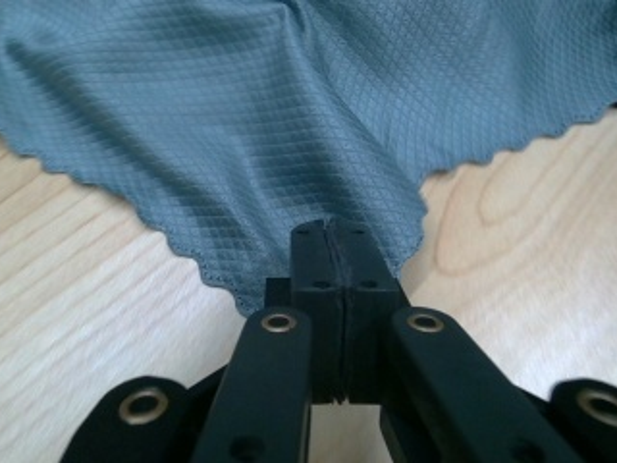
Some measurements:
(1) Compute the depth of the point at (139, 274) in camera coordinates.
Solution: 4.6 inches
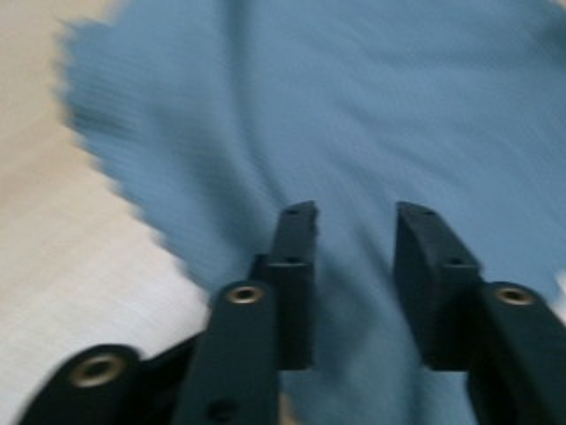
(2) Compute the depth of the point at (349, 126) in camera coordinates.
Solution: 6.1 inches
